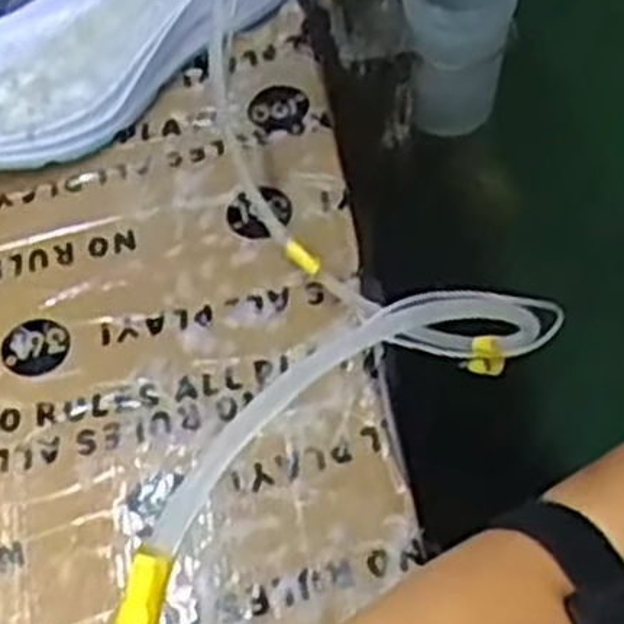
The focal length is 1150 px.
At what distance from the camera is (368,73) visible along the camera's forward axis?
79.0 cm

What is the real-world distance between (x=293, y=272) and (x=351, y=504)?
128 millimetres

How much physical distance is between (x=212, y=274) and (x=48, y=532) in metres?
0.156

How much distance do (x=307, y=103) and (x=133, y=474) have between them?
0.792 feet

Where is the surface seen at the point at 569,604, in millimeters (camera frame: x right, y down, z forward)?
(80, 91, 358)

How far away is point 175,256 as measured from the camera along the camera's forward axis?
23.51 inches

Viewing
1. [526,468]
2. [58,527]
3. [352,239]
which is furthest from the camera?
[526,468]

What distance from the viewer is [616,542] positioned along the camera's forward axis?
1.232 feet

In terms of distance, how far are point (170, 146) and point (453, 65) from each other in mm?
261

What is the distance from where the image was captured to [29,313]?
58.5 centimetres

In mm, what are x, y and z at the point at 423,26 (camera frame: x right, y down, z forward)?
(75, -192, 789)

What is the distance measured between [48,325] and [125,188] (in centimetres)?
9.4

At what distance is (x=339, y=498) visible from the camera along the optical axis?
1.687 feet

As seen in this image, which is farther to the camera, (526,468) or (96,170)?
(526,468)

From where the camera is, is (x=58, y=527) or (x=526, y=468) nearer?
(x=58, y=527)

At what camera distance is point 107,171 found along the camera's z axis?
2.062ft

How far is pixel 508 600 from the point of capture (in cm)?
35.2

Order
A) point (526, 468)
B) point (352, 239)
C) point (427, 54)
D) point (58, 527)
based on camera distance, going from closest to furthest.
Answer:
1. point (58, 527)
2. point (352, 239)
3. point (427, 54)
4. point (526, 468)

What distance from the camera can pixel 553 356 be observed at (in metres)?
1.394

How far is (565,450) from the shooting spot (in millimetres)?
1480

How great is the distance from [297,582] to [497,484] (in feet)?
3.228

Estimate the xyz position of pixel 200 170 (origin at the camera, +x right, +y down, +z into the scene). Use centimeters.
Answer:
(-6.1, -7.7, 62.6)
